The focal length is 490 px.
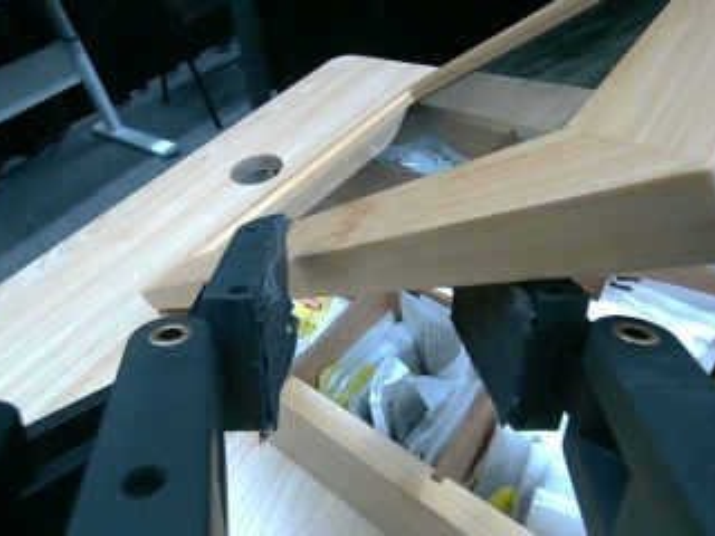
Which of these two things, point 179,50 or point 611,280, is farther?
point 179,50

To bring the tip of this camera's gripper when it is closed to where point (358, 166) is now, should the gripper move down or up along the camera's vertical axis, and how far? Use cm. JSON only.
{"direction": "up", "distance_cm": 6.6}

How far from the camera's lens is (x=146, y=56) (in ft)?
7.115

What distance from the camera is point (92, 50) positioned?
6.459 ft

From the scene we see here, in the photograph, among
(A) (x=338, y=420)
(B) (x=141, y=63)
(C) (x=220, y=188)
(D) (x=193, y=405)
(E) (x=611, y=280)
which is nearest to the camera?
(D) (x=193, y=405)

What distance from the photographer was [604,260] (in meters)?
0.072

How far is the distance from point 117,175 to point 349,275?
1892mm

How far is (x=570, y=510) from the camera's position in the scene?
0.508 feet

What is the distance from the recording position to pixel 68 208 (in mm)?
1627

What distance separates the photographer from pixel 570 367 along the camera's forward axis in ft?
0.262

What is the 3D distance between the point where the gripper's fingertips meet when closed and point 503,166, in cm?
3.6

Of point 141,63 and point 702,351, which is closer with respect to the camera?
point 702,351

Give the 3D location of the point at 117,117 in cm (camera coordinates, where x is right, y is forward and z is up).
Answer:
(-97.6, 192.4, 61.3)

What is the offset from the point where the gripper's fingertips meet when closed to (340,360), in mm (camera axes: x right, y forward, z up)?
(-13, 109, -40)

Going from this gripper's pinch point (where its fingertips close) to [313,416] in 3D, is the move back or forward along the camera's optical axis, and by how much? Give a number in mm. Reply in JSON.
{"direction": "forward", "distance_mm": 70}

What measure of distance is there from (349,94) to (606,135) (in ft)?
1.604

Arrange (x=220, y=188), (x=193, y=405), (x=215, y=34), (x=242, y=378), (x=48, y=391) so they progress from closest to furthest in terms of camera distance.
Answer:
1. (x=193, y=405)
2. (x=242, y=378)
3. (x=48, y=391)
4. (x=220, y=188)
5. (x=215, y=34)

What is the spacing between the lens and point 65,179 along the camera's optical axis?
1763 millimetres

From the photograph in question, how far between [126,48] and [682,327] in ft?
7.912

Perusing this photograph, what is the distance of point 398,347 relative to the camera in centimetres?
23.1

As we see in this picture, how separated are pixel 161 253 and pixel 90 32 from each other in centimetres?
205.7

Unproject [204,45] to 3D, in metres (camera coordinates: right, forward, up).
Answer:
(-0.752, 2.343, 1.092)

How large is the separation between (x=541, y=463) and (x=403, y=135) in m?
0.228

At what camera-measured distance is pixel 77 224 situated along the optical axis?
1558 mm

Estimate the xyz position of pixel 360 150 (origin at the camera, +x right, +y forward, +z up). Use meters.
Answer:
(0.002, 0.310, 0.075)

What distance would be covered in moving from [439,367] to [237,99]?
204.0 cm
